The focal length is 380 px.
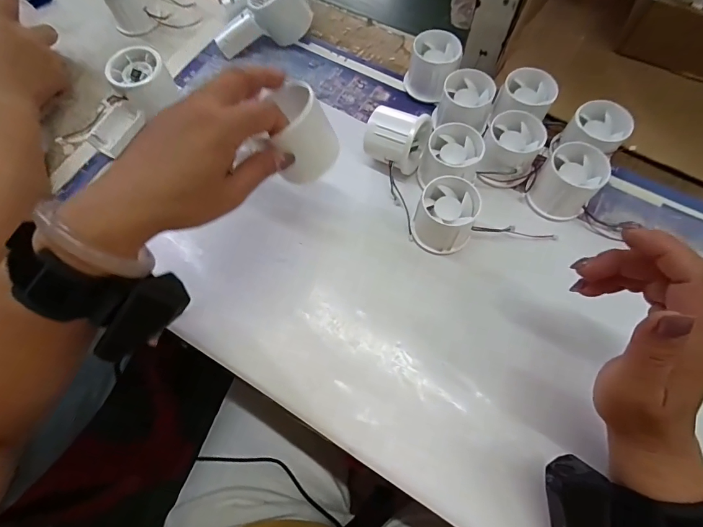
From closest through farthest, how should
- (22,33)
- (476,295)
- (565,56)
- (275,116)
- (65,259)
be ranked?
(65,259) → (275,116) → (476,295) → (22,33) → (565,56)

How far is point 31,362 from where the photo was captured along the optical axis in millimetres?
258

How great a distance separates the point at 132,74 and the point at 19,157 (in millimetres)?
140

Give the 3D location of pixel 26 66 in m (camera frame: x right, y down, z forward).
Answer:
(-0.333, -0.203, 0.388)

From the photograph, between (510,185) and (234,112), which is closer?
(234,112)

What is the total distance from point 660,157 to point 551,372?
0.938 feet

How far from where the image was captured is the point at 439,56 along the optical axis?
1.366ft

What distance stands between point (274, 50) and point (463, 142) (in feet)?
0.892

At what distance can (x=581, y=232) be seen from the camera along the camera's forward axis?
0.356m

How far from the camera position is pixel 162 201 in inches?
8.68

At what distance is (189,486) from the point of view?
46.0cm

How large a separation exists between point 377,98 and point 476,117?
0.120m

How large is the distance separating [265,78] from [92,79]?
1.155ft

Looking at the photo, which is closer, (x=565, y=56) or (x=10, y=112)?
(x=10, y=112)

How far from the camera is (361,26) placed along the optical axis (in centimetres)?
48.4

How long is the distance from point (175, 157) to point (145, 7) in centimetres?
40.5

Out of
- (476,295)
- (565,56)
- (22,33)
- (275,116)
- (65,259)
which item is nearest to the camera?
(65,259)

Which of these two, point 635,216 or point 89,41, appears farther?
point 89,41

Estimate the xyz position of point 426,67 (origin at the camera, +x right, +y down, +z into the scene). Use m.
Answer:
(0.079, -0.208, 0.402)

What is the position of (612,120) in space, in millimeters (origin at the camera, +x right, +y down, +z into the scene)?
(251, -137, 363)

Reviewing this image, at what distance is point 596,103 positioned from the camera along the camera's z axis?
0.367m

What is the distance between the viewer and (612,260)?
230 millimetres

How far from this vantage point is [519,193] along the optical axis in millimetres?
380
